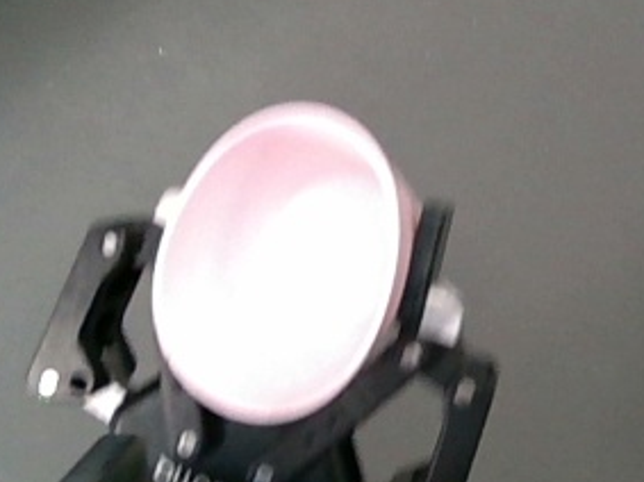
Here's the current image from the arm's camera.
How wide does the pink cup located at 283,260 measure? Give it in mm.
78 mm
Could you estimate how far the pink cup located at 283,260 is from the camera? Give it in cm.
24.3 cm
